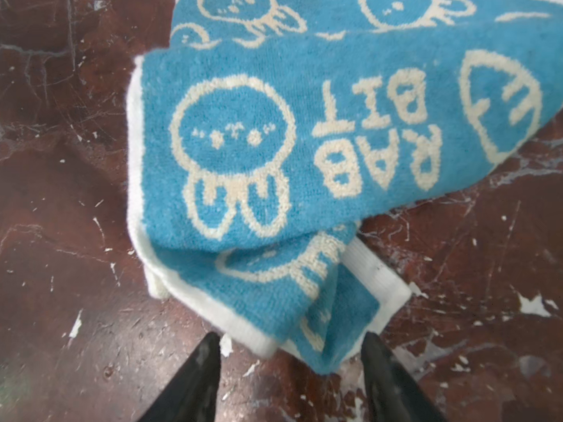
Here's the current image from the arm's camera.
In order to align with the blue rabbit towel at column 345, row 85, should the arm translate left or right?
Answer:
right
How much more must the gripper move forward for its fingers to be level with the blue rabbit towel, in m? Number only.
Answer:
0.058
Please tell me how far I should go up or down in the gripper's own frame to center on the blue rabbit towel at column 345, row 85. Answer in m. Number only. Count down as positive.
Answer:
-0.075
